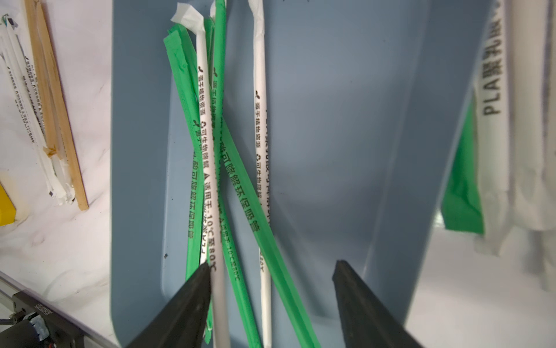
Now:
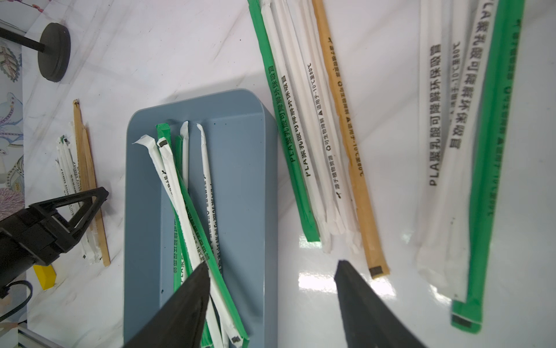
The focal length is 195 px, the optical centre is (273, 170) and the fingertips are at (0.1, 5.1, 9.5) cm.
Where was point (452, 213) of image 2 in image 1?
out of view
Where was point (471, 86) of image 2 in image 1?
out of view
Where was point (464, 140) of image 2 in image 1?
out of view
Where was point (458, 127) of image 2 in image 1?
out of view
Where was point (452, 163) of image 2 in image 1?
out of view
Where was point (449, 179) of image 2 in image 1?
out of view
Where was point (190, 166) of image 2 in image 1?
[227, 75]
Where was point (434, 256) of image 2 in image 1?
out of view
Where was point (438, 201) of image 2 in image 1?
out of view
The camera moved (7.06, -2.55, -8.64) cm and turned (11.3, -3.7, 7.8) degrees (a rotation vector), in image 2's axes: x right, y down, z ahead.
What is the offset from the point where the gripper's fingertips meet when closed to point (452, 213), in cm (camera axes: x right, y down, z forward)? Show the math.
Same point in image 1: out of view, so can't triangulate
Depth by eye ≈ 12.8 cm
Right of the camera = (x − centre x) × depth / focal length = (452 − 273) × 12.8 / 195 = 11.7 cm
Down from the camera = (y − centre y) × depth / focal length = (213 − 170) × 12.8 / 195 = 2.8 cm
From the fingertips = (right, down, depth) − fingertips = (11.7, 2.8, 12.8) − (0.1, 5.1, 9.5) = (11.6, -2.3, 3.3) cm
Would closing now pinch that exact spot? no
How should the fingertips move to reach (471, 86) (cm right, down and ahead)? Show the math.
Same point in image 1: out of view, so can't triangulate
Depth by eye ≈ 12.5 cm
Right of the camera ≈ 12.8 cm
Down from the camera ≈ -5.0 cm
From the fingertips = (right, down, depth) − fingertips = (12.8, -5.0, 12.5) − (0.1, 5.1, 9.5) = (12.7, -10.1, 3.0) cm
Would closing now pinch that exact spot? no
